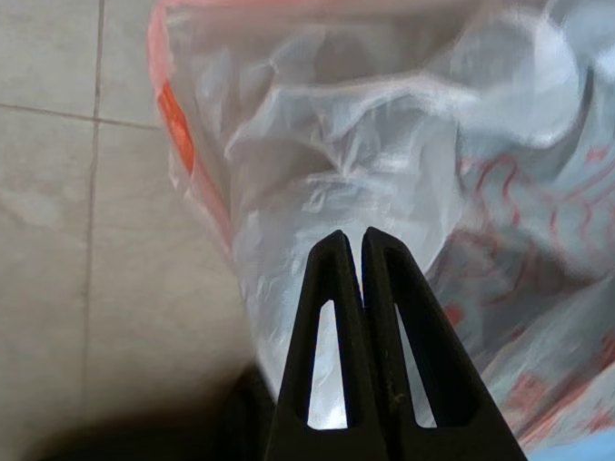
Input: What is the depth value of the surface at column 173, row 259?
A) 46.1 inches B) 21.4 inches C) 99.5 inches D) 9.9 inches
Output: B)
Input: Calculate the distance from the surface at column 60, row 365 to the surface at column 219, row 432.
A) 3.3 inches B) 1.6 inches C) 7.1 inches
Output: C)
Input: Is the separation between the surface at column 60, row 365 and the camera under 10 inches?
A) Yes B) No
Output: B)
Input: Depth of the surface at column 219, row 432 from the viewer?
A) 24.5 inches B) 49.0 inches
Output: A)
